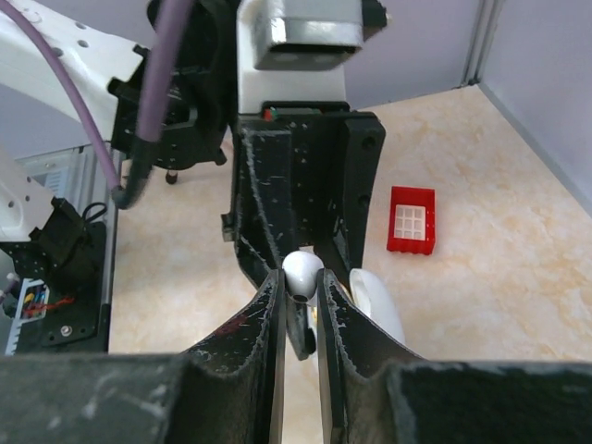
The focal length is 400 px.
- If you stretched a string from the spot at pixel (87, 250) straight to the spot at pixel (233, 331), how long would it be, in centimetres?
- They're about 60.1 cm apart.
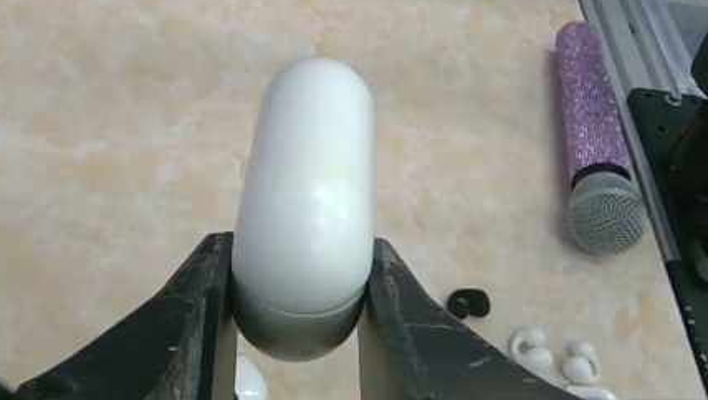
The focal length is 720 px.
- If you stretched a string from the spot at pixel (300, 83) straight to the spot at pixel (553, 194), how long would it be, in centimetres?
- They're about 43.7 cm apart.
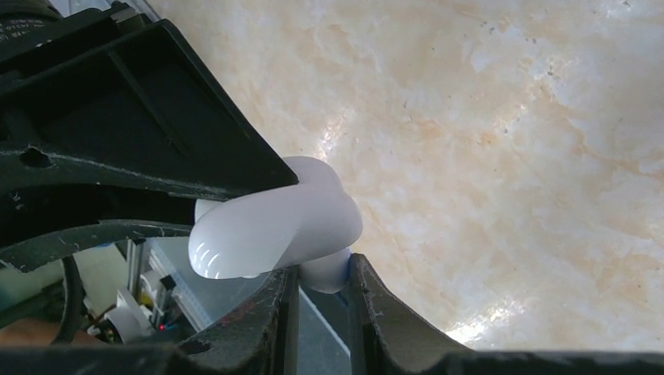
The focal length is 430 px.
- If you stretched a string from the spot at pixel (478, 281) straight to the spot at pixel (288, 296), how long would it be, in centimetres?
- They're about 29.5 cm apart.
